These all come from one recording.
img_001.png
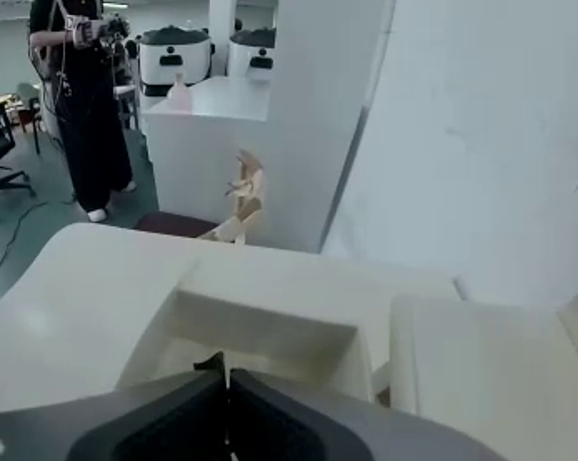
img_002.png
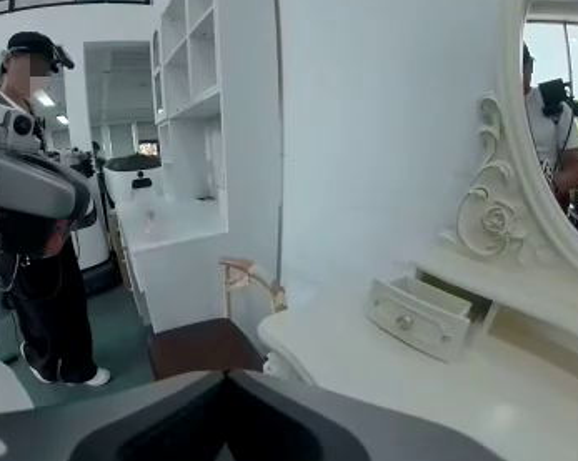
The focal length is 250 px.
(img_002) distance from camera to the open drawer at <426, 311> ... 404 millimeters.
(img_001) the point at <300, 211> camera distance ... 873 millimeters.
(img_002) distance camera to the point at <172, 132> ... 1359 millimeters.
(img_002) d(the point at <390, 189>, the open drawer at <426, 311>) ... 421 millimeters.
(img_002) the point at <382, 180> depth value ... 752 millimeters.
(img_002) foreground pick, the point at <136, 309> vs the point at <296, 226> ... The point at <296, 226>.
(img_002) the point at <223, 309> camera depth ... 1038 millimeters.
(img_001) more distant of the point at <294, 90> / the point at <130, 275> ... The point at <294, 90>.
